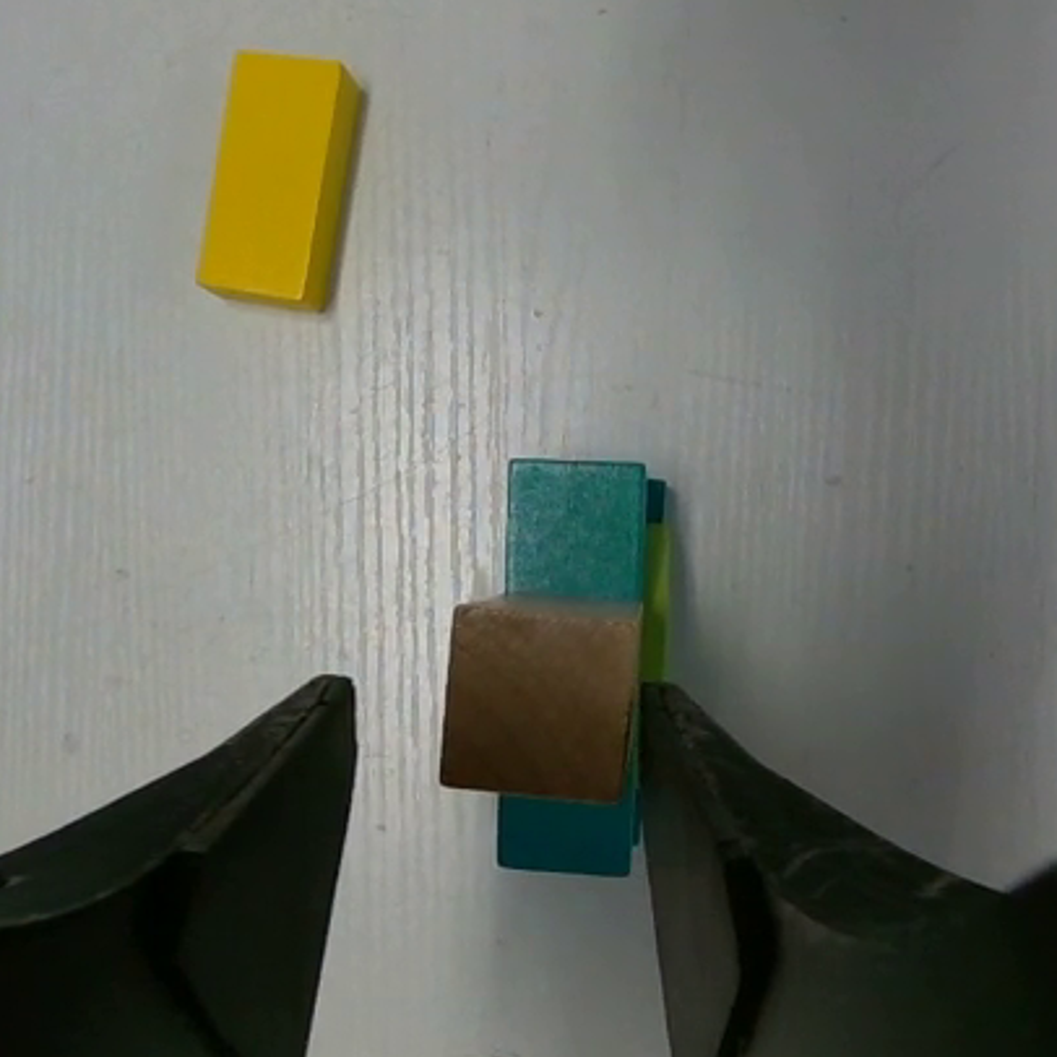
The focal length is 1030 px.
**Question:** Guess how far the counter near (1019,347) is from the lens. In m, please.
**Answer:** 0.208 m

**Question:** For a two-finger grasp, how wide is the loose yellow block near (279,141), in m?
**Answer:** 0.028 m

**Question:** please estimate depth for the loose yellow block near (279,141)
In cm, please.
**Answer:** 21.3 cm

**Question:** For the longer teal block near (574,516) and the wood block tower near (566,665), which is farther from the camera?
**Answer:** the longer teal block

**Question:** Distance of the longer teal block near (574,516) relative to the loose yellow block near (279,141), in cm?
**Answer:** 10.5 cm

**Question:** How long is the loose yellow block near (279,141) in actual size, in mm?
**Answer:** 51 mm

